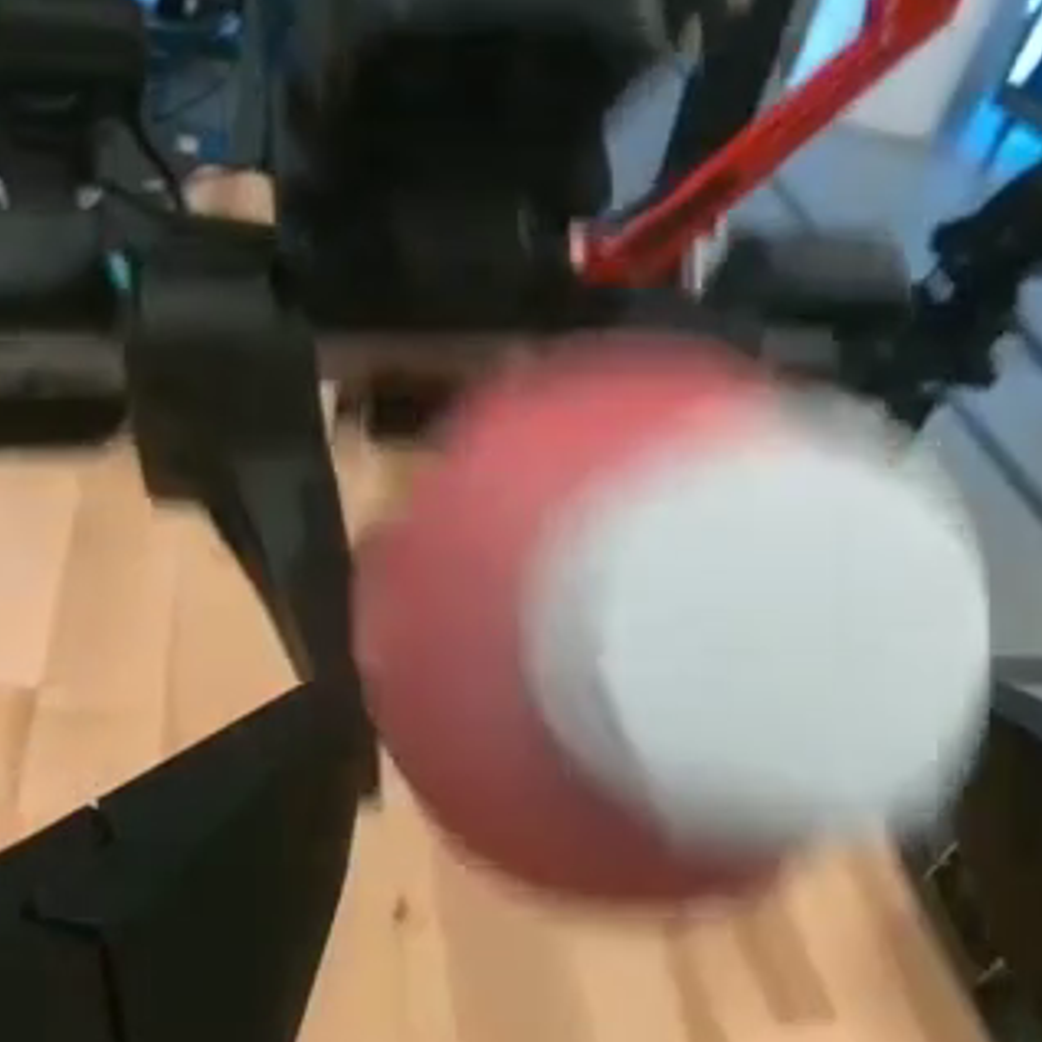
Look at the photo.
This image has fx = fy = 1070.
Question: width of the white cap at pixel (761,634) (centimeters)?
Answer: 3.2 cm

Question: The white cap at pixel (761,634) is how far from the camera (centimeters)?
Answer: 6.7 cm

